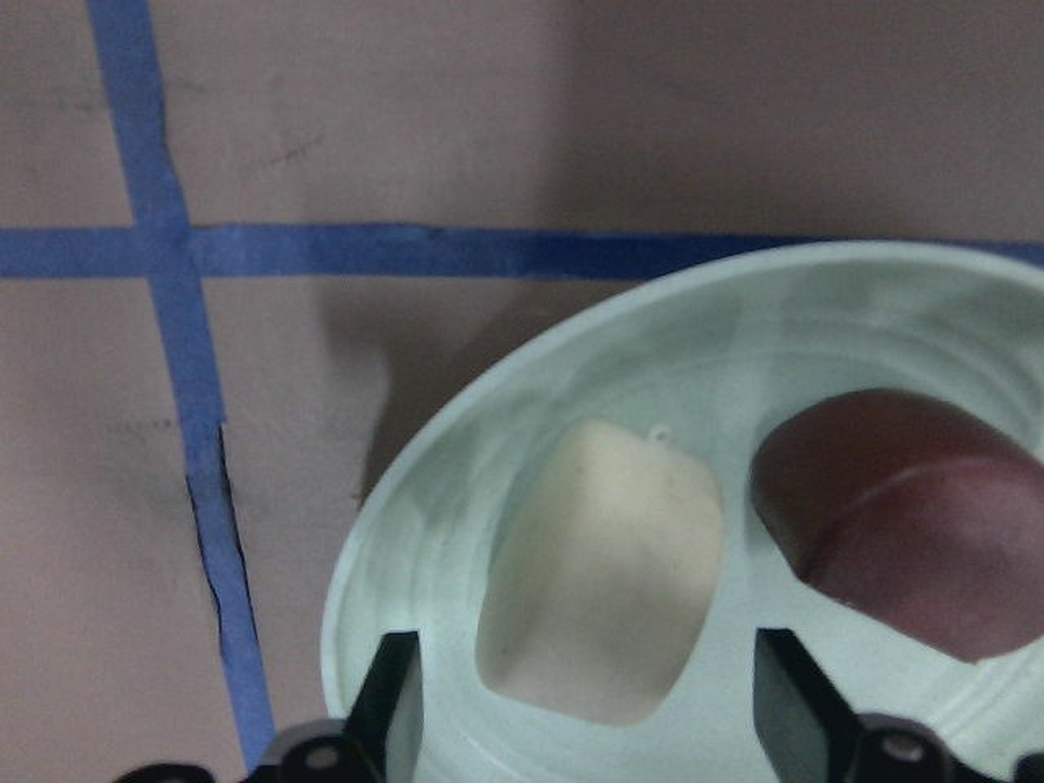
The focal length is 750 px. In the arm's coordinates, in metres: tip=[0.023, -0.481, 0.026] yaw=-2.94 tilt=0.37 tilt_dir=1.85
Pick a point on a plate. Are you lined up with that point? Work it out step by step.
Plate: pixel (720, 349)
Going straight down, the gripper lands at: (584, 664)
Offset right in the picture ~ 0.028 m
Offset up in the picture ~ 0.063 m
Picture right, in the arm's axes = (cos(yaw), sin(yaw)) = (cos(-2.94), sin(-2.94)) = (-0.980, -0.200)
Picture up, in the arm's axes = (-sin(yaw), cos(yaw)) = (0.200, -0.980)
Move = offset right * picture right + offset up * picture up = 0.028 * (-0.980, -0.200) + 0.063 * (0.200, -0.980) = (-0.015, -0.067) m
Target = tip + move = (0.023, -0.481) + (-0.015, -0.067) = (0.008, -0.548) m
Distance to move = sqrt((-0.015)**2 + (-0.067)**2) = 0.069 m
Lined up (within 0.02 m)? 0.069 >= 0.02, so no
